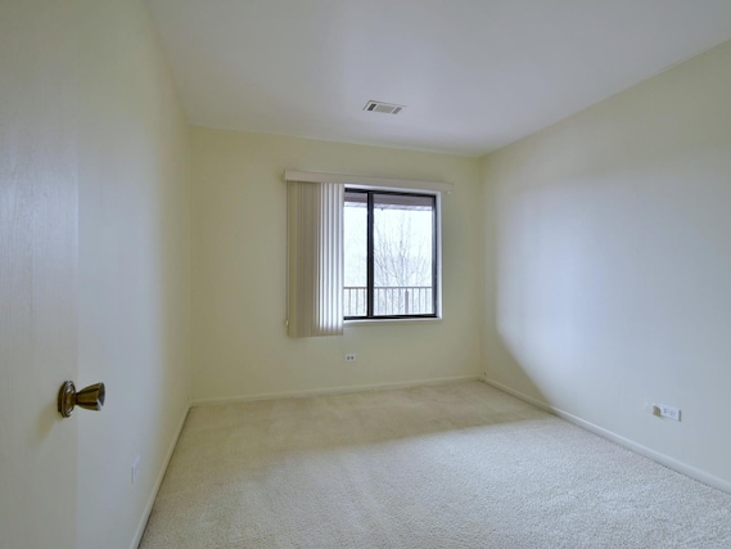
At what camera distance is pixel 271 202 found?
4.08m

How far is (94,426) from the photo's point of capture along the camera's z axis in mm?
1415

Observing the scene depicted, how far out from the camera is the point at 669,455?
8.49 ft

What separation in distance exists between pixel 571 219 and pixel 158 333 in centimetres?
349

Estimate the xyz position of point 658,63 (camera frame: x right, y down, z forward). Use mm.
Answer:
(2060, -1479, 2574)

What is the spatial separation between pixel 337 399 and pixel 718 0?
13.6ft

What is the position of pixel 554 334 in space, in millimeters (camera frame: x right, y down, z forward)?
(1864, 594, 3657)

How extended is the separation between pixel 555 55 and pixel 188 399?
13.9ft

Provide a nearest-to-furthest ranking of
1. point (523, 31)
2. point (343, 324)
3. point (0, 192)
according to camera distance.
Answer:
point (0, 192)
point (523, 31)
point (343, 324)

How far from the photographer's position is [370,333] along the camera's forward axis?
4388 mm

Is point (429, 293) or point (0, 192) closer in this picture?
point (0, 192)

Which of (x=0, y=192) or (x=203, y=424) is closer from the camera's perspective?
(x=0, y=192)

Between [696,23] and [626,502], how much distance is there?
2.87m

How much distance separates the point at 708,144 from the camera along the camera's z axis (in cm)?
240

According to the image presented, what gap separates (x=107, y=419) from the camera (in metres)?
1.55

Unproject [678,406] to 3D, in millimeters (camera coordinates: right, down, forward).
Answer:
(2185, 921, 2545)

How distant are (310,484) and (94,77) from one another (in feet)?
7.79

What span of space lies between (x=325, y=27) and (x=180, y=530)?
294 cm

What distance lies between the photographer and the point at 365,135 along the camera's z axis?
13.5 ft

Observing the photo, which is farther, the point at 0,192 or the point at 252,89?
the point at 252,89

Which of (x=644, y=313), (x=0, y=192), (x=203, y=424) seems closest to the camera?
(x=0, y=192)

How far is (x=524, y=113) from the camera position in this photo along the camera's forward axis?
3.47 meters

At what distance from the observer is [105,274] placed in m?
1.56
